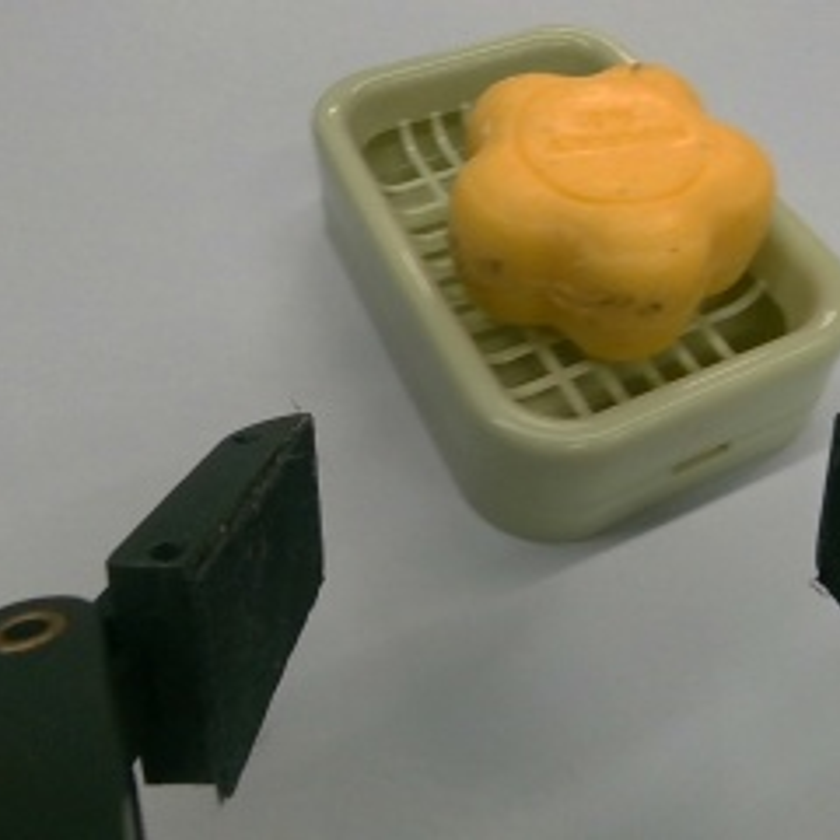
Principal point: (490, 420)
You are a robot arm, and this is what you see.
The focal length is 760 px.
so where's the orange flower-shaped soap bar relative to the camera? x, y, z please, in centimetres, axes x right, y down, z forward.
2.1, -3.7, 13.3

